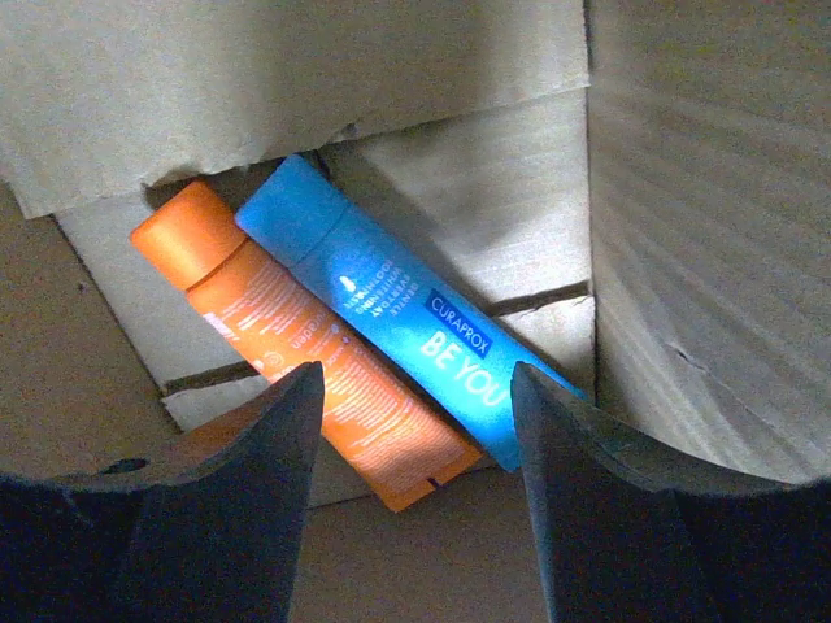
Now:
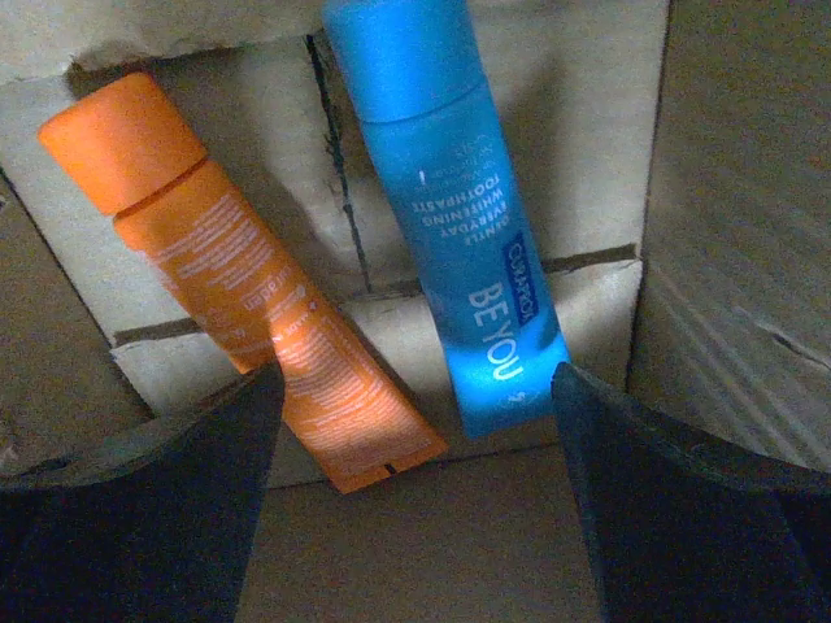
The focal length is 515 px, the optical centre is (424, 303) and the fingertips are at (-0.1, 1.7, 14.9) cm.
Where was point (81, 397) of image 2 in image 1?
[138, 434]
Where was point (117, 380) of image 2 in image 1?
[167, 423]
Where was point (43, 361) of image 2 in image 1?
[107, 406]
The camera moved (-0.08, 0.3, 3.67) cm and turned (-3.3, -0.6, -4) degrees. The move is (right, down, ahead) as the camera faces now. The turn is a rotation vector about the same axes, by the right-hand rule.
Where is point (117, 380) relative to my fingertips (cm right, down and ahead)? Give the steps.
Same point in image 1: (167, 423)
Lens distortion: small
Corrected for the turn = (167, 423) rotated by (3.3, 0.6, 4) degrees = (170, 374)
Disparity in x = 170 - 117 = 53 px
Pixels from centre = 170 - 424 = -254 px
Depth = (focal length * move right - pixels from centre * move ahead) / disparity = (515 * (-0.08) - (-254) * 3.67) / 53 = (-41.2 - (-932.18)) / 53 = 890.98 / 53 = 16.8 cm
Right of the camera ≈ -10.2 cm
Down from the camera ≈ 2.6 cm
Offset = (right, down, depth) - fingertips = (-10.2, 2.6, 16.8) - (-0.1, 1.7, 14.9) = (-10.1, 0.9, 1.9) cm
Between the fingers? no
